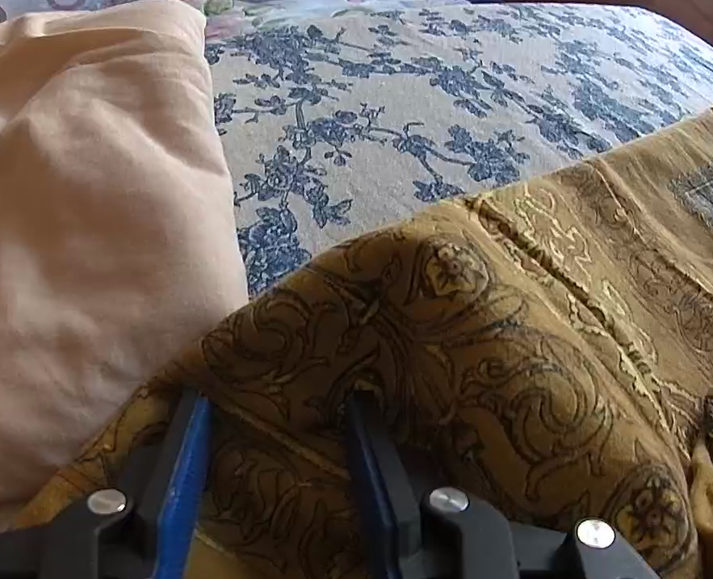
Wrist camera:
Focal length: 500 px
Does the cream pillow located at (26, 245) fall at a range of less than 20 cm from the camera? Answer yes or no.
Yes
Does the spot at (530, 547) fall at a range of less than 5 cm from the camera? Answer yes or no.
No
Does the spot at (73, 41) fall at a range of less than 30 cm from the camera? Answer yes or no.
Yes
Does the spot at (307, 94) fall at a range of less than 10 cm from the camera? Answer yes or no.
No
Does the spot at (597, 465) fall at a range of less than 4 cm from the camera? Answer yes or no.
No
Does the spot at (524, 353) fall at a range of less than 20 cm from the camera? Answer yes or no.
Yes
